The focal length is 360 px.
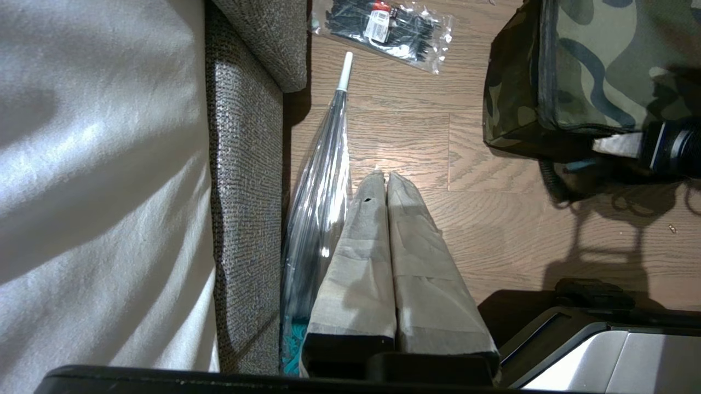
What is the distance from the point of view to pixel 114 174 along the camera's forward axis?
16.5cm

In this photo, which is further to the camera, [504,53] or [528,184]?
[528,184]

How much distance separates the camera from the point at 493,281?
593mm

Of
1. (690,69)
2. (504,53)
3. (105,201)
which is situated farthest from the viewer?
(504,53)

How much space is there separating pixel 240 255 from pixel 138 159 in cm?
15.3

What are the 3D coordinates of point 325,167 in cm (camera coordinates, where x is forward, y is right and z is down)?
(56.8, -3.8, -5.7)

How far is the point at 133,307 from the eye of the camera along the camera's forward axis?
0.576ft

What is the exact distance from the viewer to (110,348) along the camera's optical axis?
16.0 centimetres

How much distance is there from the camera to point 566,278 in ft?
1.932

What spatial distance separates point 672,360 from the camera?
18.10 inches

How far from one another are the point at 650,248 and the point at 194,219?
701 mm

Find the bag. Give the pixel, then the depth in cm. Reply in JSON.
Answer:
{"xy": [591, 60], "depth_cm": 42.0}

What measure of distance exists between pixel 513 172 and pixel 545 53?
8.74 inches

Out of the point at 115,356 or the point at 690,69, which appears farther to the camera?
the point at 690,69

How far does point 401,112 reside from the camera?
23.78 inches

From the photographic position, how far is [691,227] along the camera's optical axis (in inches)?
23.01

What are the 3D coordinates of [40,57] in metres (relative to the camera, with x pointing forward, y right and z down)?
(0.126, -0.109, -0.052)

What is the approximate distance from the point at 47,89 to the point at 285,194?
0.475 meters
